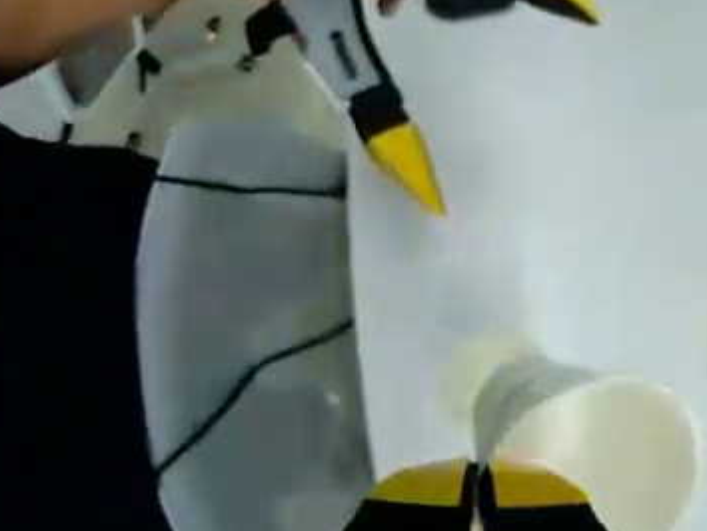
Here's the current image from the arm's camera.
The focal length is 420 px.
- What's the straight distance from pixel 312,140 over to pixel 516,108, in centimetres? Roughly is fine.
- 20cm
- What's the depth to pixel 582,4, in centimetres? Roughly is fine.
- 19cm
- Judging from the image, how far is pixel 264,144 from pixel 582,4, in centimetres? Roughly is fine.
- 26cm
- Estimate how far from the lens pixel 312,140 is. (in centimetres) Roughly is fine.
- 39cm
